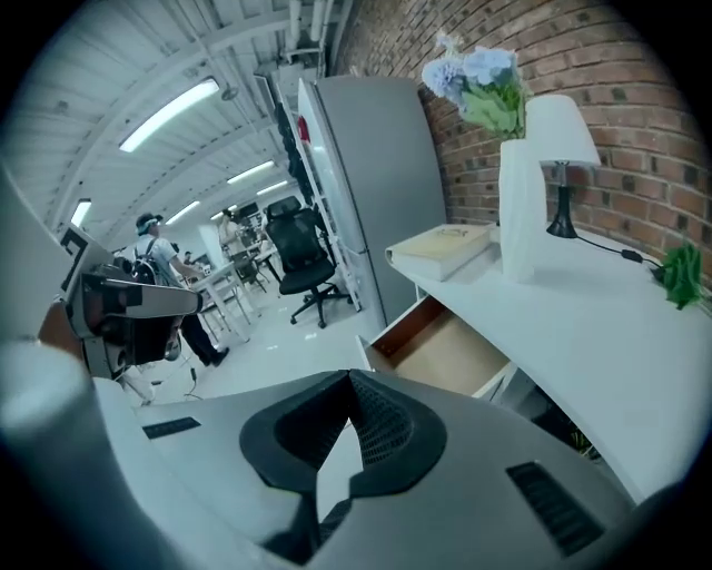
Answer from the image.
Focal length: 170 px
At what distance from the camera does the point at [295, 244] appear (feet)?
5.4 feet
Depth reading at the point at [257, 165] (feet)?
10.4 feet
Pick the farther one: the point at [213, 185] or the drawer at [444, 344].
the point at [213, 185]
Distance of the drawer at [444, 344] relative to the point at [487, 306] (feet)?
0.9 feet
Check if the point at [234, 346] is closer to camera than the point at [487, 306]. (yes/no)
no
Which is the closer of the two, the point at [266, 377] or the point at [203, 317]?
the point at [266, 377]
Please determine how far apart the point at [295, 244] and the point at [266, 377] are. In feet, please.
4.1 feet
